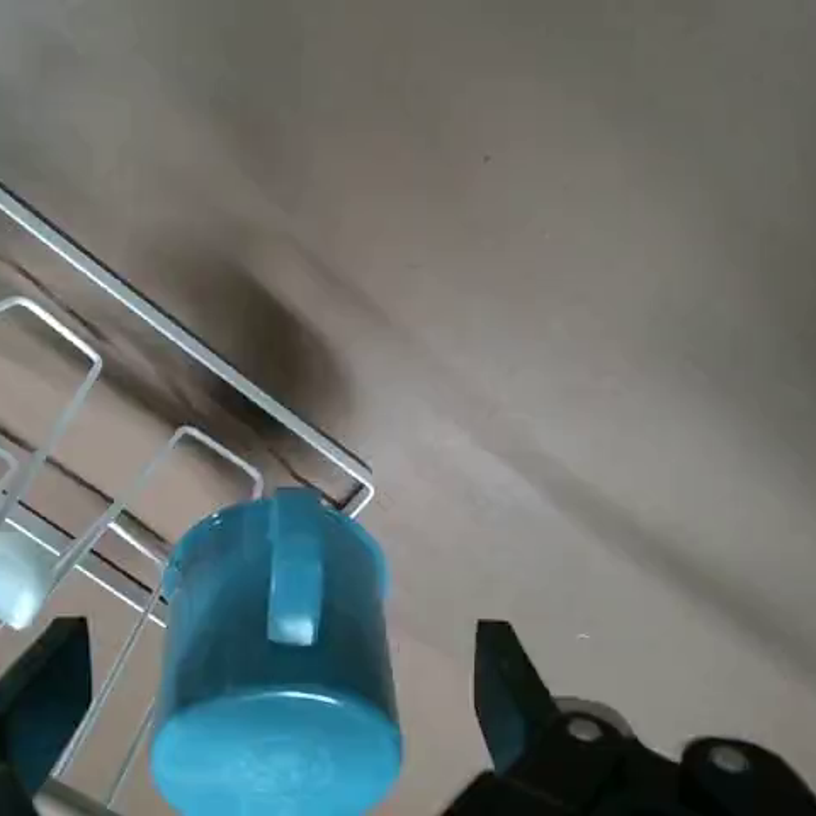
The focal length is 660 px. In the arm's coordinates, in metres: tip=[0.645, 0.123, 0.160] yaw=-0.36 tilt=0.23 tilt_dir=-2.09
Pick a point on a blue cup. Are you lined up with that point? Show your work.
Blue cup: pixel (277, 663)
Where the gripper would land: (288, 612)
Offset right in the picture ≈ -0.003 m
Offset up in the picture ≈ -0.010 m
Picture right, in the arm's axes = (cos(yaw), sin(yaw)) = (cos(-0.36), sin(-0.36)) = (0.936, -0.352)
Picture up, in the arm's axes = (-sin(yaw), cos(yaw)) = (0.352, 0.936)
Move = offset right × picture right + offset up × picture up = -0.003 × (0.936, -0.352) + (-0.010) × (0.352, 0.936) = (-0.006, -0.008) m
Target = tip + move = (0.645, 0.123) + (-0.006, -0.008) = (0.639, 0.115) m
Length of the move = √((-0.006)² + (-0.008)²) = 0.010 m
Lined up (within 0.02 m)? 0.010 < 0.02, so yes
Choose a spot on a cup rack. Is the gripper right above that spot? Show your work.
Cup rack: pixel (169, 328)
Where the gripper would land: (288, 612)
Offset right in the picture ≈ -0.069 m
Offset up in the picture ≈ 0.036 m
Picture right, in the arm's axes = (cos(yaw), sin(yaw)) = (cos(-0.36), sin(-0.36)) = (0.936, -0.352)
Picture up, in the arm's axes = (-sin(yaw), cos(yaw)) = (0.352, 0.936)
Move = offset right × picture right + offset up × picture up = -0.069 × (0.936, -0.352) + 0.036 × (0.352, 0.936) = (-0.052, 0.058) m
Target = tip + move = (0.645, 0.123) + (-0.052, 0.058) = (0.593, 0.181) m
Length of the move = √((-0.052)² + 0.058²) = 0.078 m
Lined up (within 0.02 m)? 0.078 ≥ 0.02, so no
